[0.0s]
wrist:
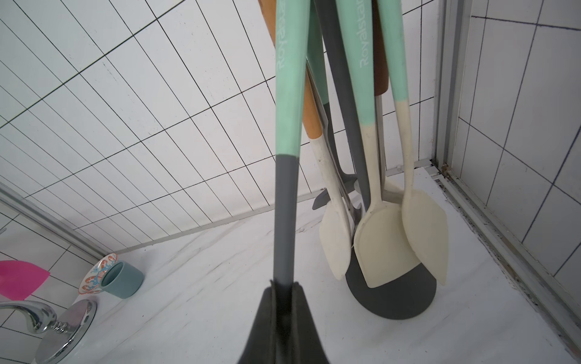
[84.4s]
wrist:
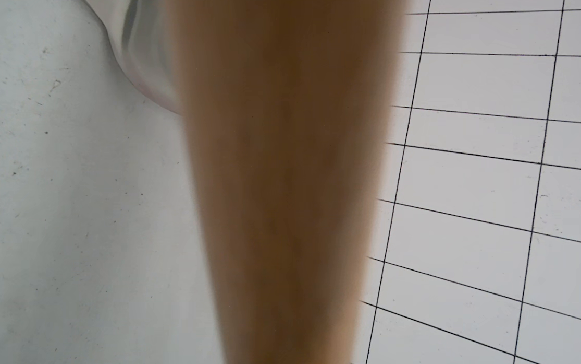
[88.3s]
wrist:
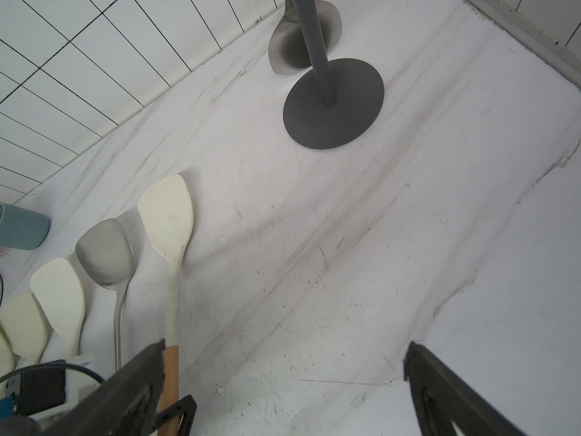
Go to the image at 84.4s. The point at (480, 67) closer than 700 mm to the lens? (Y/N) Y
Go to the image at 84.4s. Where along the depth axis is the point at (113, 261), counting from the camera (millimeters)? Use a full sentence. The distance from the camera to the point at (113, 261) is 253 mm.
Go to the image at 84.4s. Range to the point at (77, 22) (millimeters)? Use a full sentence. The depth at the point at (77, 22) is 199 mm.
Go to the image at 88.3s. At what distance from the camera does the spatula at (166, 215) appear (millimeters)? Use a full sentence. From the lens, the spatula at (166, 215) is about 375 mm away.
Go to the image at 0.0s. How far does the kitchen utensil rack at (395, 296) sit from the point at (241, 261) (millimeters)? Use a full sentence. The distance of the point at (241, 261) from the kitchen utensil rack at (395, 296) is about 332 mm.
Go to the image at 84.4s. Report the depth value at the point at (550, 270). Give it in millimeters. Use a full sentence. The photo places the point at (550, 270) at a depth of 419 mm.
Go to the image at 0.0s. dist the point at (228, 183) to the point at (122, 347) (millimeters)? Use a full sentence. The distance of the point at (228, 183) from the point at (122, 347) is about 424 mm.
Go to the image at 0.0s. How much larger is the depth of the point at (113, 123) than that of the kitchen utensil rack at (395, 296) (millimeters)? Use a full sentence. The additional distance from the camera to the point at (113, 123), beyond the kitchen utensil rack at (395, 296), is 162 mm.
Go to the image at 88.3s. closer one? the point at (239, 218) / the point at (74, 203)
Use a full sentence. Measured from the camera, the closer of the point at (239, 218) and the point at (74, 203) is the point at (239, 218).
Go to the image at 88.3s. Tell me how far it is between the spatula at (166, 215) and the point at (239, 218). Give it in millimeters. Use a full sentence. The distance of the spatula at (166, 215) from the point at (239, 218) is about 126 mm.
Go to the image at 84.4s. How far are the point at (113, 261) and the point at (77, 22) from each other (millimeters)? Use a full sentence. Between the point at (113, 261) and the point at (77, 22), the distance is 151 mm.
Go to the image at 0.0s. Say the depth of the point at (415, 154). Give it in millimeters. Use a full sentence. Along the camera's viewing axis, the point at (415, 154) is 497 mm out.
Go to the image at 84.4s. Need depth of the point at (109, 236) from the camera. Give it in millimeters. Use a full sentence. In camera coordinates, the point at (109, 236) has a depth of 245 mm.
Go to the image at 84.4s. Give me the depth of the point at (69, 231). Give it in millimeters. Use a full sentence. The z-distance from the camera to the point at (69, 231) is 219 mm.
